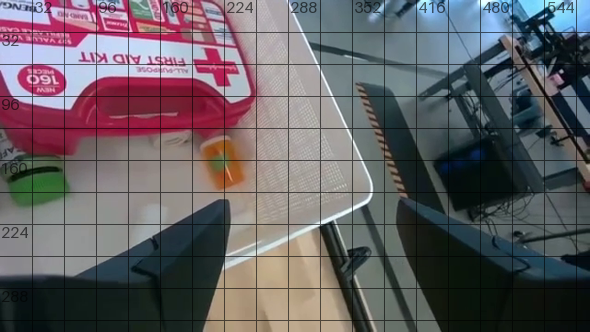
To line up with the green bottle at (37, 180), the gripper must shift left.
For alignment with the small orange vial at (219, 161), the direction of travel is left.
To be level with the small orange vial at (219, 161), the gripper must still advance 26.0 cm.
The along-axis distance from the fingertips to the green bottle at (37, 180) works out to 15.9 cm.
